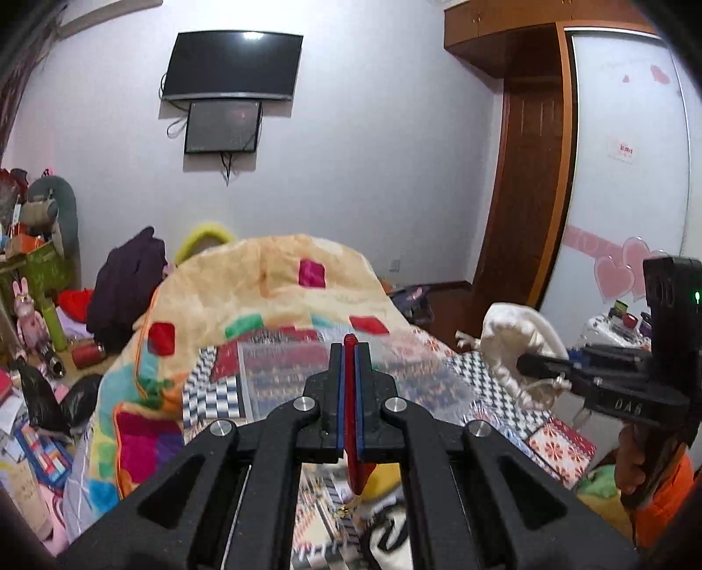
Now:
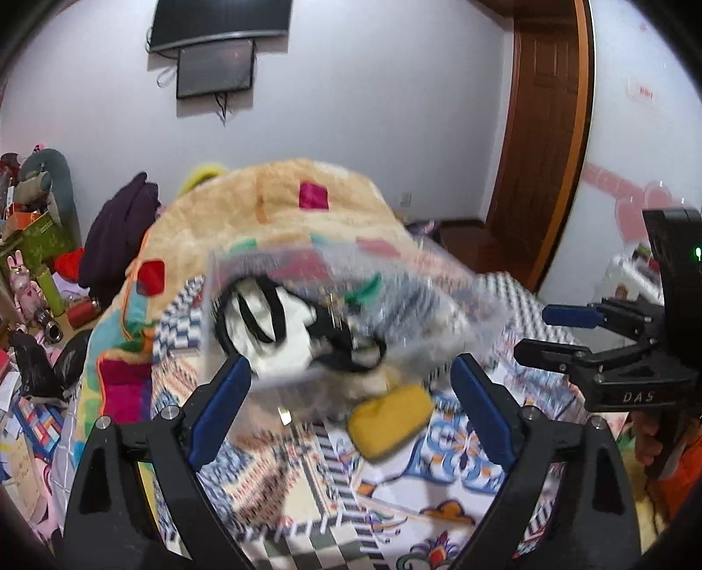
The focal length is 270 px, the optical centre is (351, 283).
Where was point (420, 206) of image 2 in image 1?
[409, 271]
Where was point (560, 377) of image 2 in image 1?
[522, 438]
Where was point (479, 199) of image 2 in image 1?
[466, 262]
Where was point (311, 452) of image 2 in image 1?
[323, 498]
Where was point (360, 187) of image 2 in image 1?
[354, 263]
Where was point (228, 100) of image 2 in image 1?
[233, 161]
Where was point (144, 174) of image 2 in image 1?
[151, 229]
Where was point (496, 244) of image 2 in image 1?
[482, 306]
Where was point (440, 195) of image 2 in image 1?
[428, 260]
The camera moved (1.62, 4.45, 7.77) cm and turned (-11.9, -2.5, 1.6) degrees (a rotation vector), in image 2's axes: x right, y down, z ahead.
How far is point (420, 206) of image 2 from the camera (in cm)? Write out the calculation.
In image 1: (409, 271)
Lens distortion: small
With the camera's turn undone = (409, 271) rotated by (11.9, 2.5, -1.6) degrees = (422, 211)
Parallax in y = 211 - 206 = 5 px, too small to triangulate
Depth: about 196.6 cm
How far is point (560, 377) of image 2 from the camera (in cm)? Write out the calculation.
In image 1: (522, 438)
Lens distortion: too large to triangulate
Depth: about 24.4 cm
